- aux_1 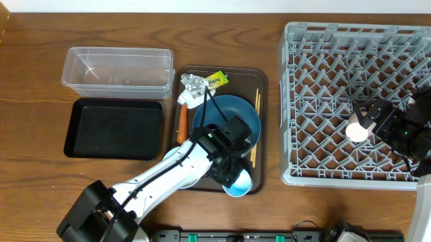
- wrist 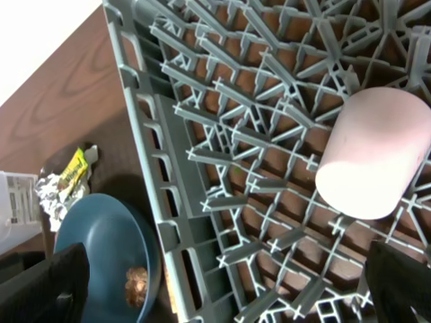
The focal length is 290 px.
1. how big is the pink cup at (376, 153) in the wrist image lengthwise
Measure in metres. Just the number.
0.103
